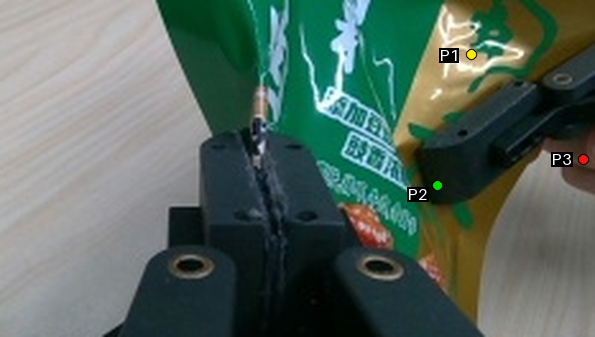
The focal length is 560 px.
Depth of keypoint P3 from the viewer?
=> Approximately 24.4 centimeters
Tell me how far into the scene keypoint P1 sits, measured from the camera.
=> Approximately 19.5 centimeters
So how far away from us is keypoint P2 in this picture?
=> Approximately 19.3 centimeters
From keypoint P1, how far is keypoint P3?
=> Approximately 8.2 centimeters
